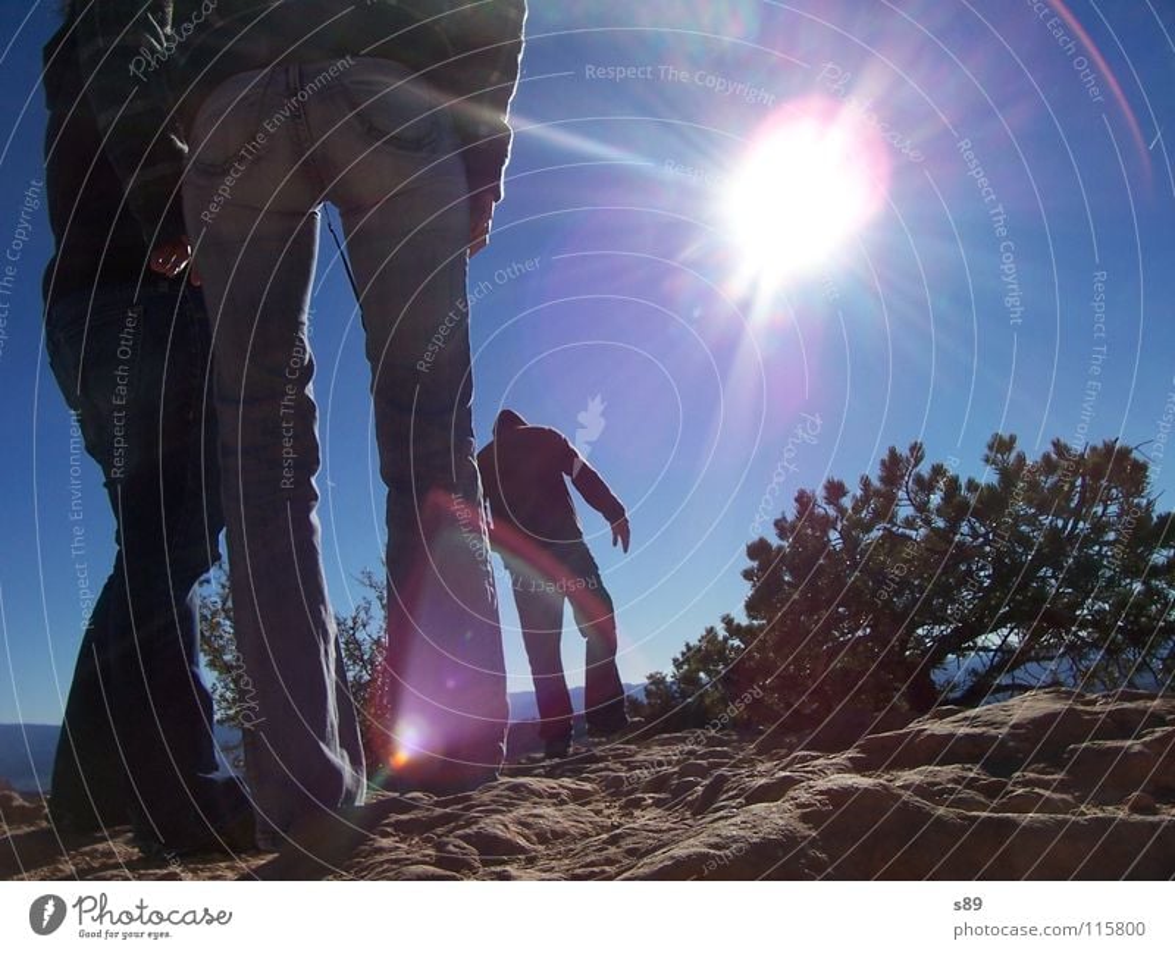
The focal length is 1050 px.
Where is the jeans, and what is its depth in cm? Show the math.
Position in the image: (413, 416)
Edges: (313, 63), (360, 792)
Size in pixels = √((360 − 313)² + (792 − 63)²) = 731 px
Actual size ≈ 97.9 cm
Depth = focal length × actual size / size in pixels = 1050 × 97.9 / 731 = 140.6 cm
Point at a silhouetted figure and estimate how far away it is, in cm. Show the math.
Position in the image: (144, 475)
Edges: (85, 22), (168, 850)
Size in pixels = √((168 − 85)² + (850 − 22)²) = 832 px
Actual size ≈ 122.9 cm
Depth = focal length × actual size / size in pixels = 1050 × 122.9 / 832 = 155.1 cm
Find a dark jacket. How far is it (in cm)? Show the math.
Position in the image: (81, 188)
Edges: (58, 33), (99, 285)
Size in pixels = √((99 − 58)² + (285 − 33)²) = 255 px
Actual size ≈ 40.6 cm
Depth = focal length × actual size / size in pixels = 1050 × 40.6 / 255 = 167.2 cm
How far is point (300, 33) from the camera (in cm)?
140.7
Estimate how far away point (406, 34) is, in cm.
145.4
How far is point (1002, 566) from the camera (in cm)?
222.8
